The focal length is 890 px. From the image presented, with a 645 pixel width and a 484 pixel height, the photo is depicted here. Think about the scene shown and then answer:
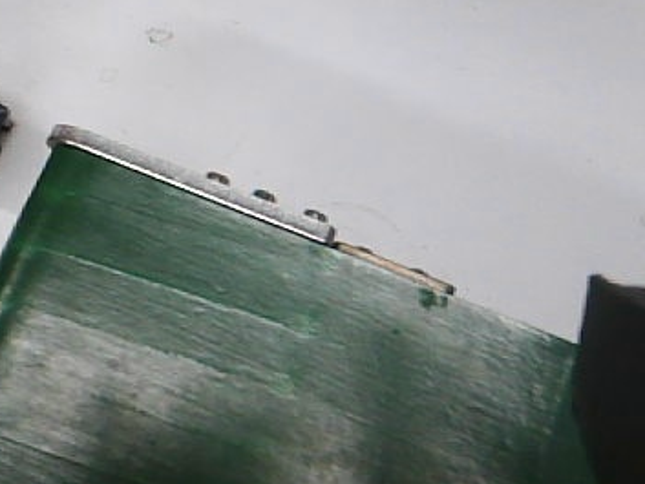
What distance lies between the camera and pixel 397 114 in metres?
0.315

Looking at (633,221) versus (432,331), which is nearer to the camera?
(432,331)

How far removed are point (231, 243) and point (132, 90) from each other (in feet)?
0.345

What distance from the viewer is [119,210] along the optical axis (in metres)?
0.227

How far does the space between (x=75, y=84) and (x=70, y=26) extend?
23mm

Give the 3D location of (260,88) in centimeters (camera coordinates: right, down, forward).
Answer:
(-2.2, -5.4, 31.2)

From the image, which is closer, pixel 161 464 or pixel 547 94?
pixel 161 464

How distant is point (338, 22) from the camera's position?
0.321 m

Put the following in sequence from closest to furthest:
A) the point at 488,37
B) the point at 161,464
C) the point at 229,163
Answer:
the point at 161,464 < the point at 229,163 < the point at 488,37

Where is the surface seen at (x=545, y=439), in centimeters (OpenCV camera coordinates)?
(5.3, 4.6, 22.5)

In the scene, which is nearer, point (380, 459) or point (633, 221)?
point (380, 459)

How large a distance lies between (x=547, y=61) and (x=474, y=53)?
0.087ft

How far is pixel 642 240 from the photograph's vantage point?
0.313 metres

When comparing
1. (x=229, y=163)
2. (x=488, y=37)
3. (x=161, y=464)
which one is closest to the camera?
(x=161, y=464)

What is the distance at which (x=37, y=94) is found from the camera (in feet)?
0.995

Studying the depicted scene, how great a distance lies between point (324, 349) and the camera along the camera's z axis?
8.85 inches

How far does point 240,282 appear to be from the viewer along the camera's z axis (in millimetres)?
226

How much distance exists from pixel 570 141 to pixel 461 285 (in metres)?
0.066

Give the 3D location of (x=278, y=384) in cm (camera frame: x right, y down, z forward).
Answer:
(-1.1, 3.4, 22.2)

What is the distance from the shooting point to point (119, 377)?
8.61 inches

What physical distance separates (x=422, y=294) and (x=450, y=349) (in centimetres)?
1.5

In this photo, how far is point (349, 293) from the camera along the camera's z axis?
228mm

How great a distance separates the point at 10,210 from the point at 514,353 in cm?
16.7
